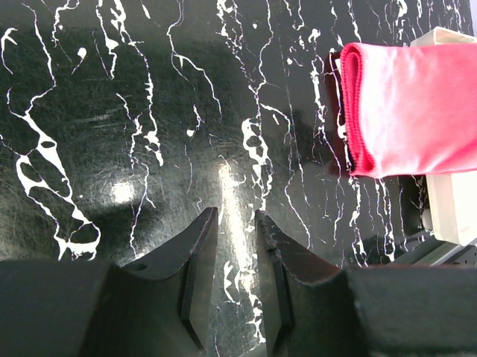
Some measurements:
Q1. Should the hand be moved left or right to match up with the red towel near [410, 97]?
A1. right

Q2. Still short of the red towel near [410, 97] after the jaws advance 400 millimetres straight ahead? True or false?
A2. False

